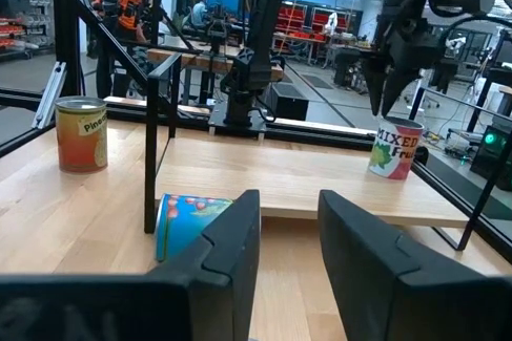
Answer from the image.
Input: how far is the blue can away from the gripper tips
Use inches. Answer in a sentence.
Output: Measured at the fingertips, my distance to the blue can is 9.4 inches.
